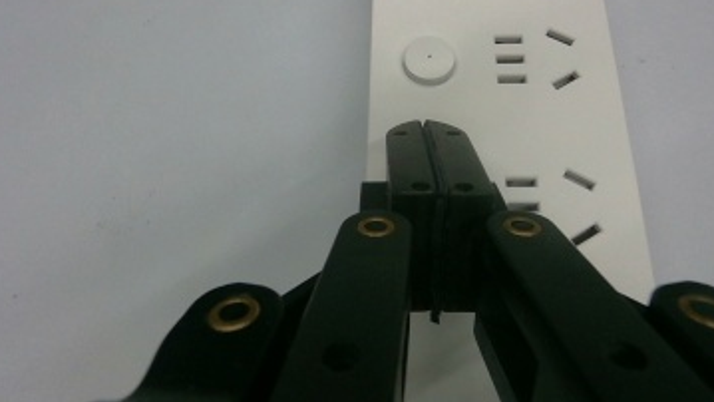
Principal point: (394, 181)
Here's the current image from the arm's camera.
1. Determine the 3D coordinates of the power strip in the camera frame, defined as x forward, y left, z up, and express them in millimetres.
124, -28, 36
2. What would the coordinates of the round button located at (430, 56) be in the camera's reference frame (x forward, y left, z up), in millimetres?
124, -11, 36
